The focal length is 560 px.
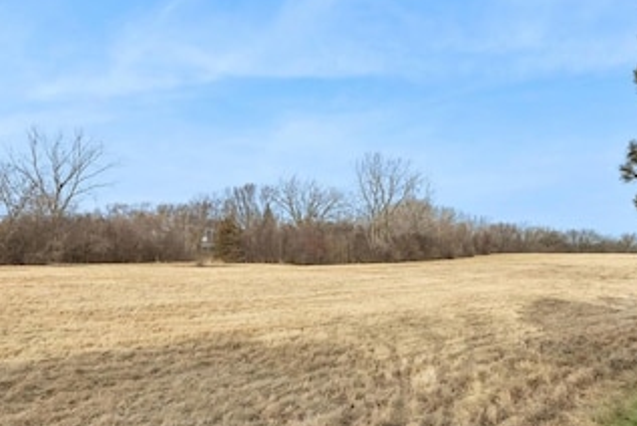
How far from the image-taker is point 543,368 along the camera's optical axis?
783 centimetres

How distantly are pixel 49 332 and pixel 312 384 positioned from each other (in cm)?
466

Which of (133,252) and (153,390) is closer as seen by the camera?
(153,390)

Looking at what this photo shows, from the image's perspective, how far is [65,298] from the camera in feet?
42.9

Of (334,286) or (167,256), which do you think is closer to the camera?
(334,286)

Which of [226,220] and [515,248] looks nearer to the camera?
[226,220]

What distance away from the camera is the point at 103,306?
12.0 metres

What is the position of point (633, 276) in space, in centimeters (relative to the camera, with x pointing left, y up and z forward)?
(-1517, -314, 2688)

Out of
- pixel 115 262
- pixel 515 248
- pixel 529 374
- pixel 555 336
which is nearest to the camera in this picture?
pixel 529 374

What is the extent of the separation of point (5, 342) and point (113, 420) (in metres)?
3.65

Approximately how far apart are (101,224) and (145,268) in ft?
38.1

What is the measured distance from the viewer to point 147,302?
1313cm

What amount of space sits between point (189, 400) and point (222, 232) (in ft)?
111

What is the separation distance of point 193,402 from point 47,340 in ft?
11.5

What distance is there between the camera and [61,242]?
37175 mm

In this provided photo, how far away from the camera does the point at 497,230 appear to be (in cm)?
5331

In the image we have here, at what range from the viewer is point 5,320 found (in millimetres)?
9504

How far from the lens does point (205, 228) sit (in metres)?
43.7

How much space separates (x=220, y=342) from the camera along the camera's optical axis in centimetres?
874

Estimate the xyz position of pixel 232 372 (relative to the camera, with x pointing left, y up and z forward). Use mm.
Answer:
(1125, -2088, 7095)

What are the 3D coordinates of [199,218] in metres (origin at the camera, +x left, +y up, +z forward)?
(10.07, -0.59, 47.07)

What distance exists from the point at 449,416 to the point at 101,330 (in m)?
6.03

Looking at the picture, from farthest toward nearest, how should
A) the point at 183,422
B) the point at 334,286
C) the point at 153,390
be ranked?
the point at 334,286 → the point at 153,390 → the point at 183,422
